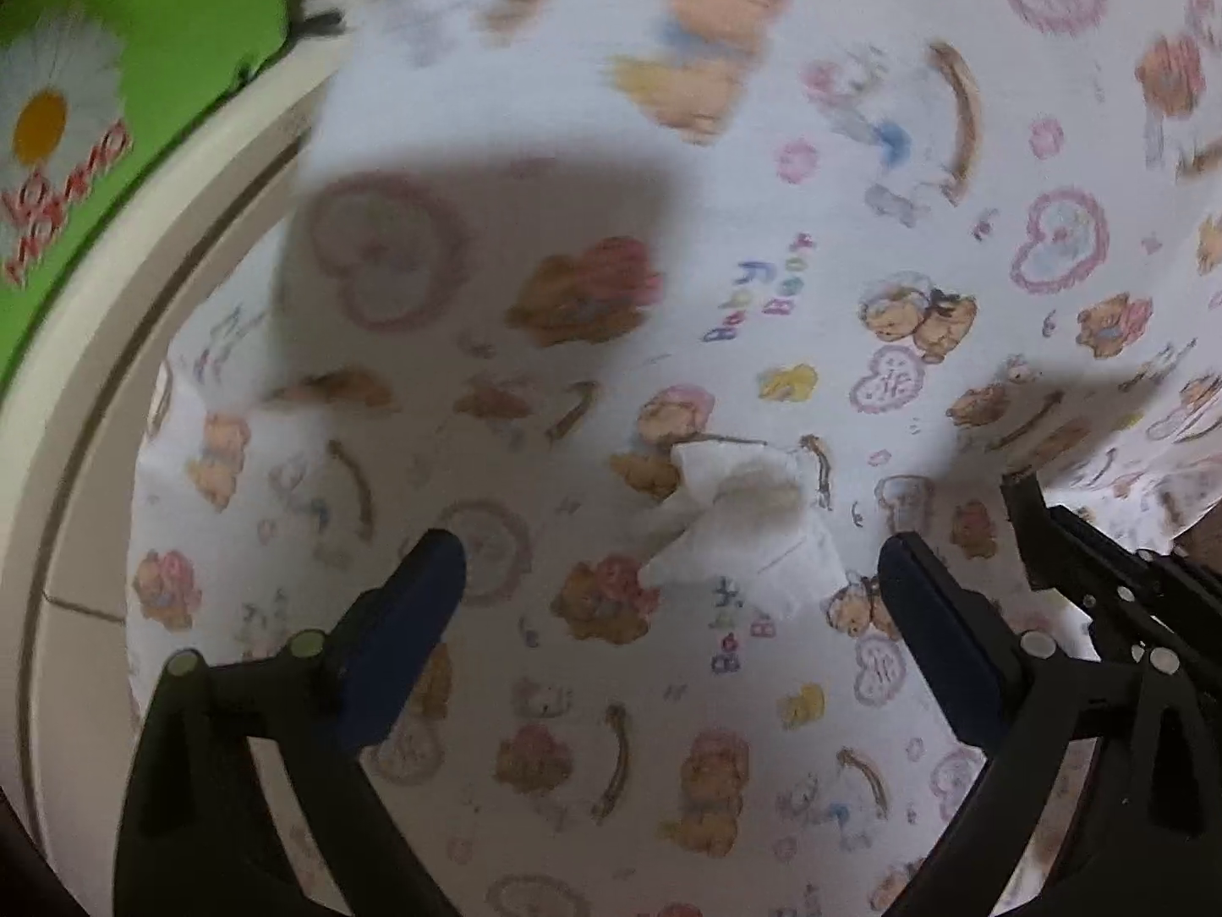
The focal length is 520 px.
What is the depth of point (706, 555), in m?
0.163
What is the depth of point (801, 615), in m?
0.168
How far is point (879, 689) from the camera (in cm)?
16.0
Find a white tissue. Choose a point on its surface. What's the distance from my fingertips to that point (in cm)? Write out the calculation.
Where the fingertips would meet: pixel (671, 523), depth ≈ 13.1 cm
White tissue: pixel (744, 518), depth ≈ 16.4 cm
Ahead = object depth - fingertip depth = 16.4 - 13.1 = 3.3 cm
Right of the fingertips ≈ 2.4 cm
Down from the fingertips ≈ 0.8 cm
Total distance = √(ahead² + right² + down²) = √(3.3² + 2.4² + 0.8²) = 4.2 cm
